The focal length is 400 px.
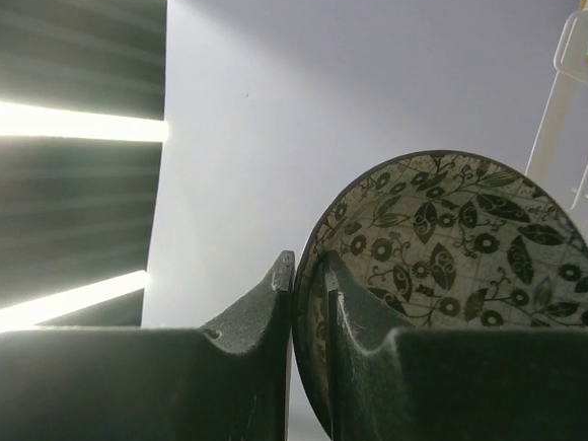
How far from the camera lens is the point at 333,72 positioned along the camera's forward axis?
2.151 feet

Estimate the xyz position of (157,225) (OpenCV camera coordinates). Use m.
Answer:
(-0.324, 0.012, 0.962)

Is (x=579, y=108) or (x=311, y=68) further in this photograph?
(x=311, y=68)

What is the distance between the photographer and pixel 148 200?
2.12 metres

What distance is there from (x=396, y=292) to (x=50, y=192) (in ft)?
6.05

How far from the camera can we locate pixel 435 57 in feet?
1.86

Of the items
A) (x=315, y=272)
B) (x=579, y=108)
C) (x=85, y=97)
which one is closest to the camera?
(x=315, y=272)

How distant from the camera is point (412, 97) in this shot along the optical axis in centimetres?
59.4

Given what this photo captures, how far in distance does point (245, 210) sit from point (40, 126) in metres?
1.15

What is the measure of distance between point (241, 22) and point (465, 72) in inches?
16.51

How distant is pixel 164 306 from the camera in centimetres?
99.3

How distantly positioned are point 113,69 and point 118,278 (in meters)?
1.01

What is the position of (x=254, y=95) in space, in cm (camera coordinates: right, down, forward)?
(-7.3, -23.4, 74.9)

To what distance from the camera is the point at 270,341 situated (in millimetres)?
74

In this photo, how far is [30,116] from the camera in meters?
1.48

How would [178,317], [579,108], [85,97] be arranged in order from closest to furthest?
[579,108]
[178,317]
[85,97]

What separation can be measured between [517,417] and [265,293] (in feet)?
0.25

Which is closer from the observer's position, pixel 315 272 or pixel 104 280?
pixel 315 272

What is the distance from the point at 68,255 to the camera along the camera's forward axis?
1811 millimetres

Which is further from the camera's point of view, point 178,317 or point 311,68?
point 178,317

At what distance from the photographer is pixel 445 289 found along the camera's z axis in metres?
0.16

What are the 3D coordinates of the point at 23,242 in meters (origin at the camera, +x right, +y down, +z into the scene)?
(-1.090, 0.090, 1.641)
